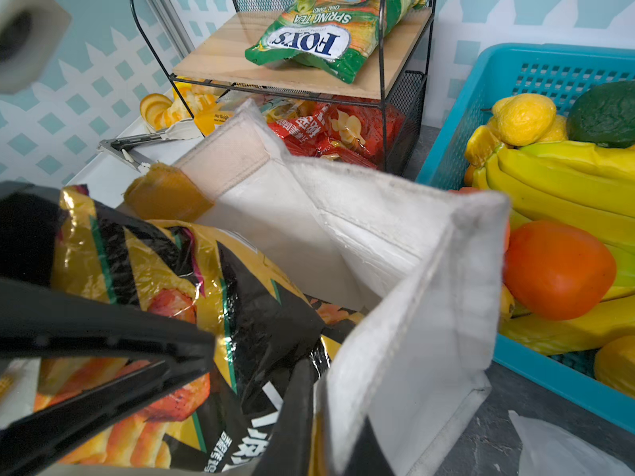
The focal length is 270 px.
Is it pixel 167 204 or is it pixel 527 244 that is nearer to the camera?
pixel 167 204

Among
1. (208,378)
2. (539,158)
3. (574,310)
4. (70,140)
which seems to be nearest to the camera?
(208,378)

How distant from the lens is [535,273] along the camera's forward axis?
204 mm

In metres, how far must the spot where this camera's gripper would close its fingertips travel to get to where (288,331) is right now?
0.049

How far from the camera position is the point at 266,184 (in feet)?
0.586

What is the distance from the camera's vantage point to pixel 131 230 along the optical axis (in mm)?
123

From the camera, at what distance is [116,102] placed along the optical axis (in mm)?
612

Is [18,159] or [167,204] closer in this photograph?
[167,204]

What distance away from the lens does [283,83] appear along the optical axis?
10.69 inches

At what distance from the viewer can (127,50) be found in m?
0.592

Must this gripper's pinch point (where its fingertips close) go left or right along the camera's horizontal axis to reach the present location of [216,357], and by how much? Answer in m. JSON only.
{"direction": "left", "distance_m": 0.048}

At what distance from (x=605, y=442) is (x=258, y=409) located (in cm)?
28.5

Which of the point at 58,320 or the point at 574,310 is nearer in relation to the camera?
the point at 58,320

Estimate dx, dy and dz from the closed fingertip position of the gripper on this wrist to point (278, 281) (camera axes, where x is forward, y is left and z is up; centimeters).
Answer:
(5.4, 2.3, 2.5)

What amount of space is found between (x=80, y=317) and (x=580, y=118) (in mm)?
423

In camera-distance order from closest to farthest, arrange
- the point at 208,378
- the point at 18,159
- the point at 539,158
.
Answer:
the point at 208,378 < the point at 539,158 < the point at 18,159

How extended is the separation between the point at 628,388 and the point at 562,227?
11.7 cm

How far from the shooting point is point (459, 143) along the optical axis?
0.975 ft

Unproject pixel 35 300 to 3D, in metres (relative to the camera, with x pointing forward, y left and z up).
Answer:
(0.066, 0.067, -0.014)

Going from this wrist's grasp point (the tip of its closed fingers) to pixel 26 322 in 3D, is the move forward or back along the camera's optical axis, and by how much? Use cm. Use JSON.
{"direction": "back", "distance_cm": 3.3}

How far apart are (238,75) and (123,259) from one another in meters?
0.253

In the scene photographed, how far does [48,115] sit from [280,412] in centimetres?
74.4

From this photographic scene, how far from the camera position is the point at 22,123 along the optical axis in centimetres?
50.8

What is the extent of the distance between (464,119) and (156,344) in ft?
1.102

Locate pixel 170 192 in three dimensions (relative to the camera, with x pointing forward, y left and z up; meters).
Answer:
(0.166, 0.091, 0.027)

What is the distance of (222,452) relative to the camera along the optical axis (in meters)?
0.140

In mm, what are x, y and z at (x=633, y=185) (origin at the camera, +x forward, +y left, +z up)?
(234, -290, 45)
